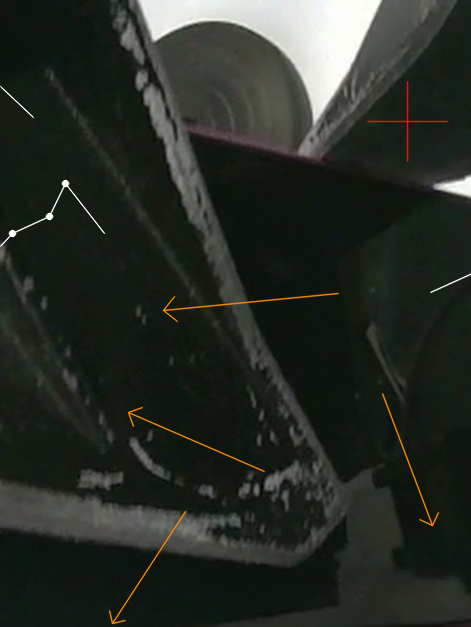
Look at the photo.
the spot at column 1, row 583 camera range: 3.7 inches
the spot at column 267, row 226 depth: 4.7 inches
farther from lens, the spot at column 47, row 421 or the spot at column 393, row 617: the spot at column 393, row 617
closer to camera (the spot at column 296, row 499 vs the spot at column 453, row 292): the spot at column 296, row 499
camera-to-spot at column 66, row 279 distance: 3.4 inches
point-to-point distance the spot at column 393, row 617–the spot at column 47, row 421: 2.6 inches
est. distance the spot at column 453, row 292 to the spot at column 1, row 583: 3.3 inches
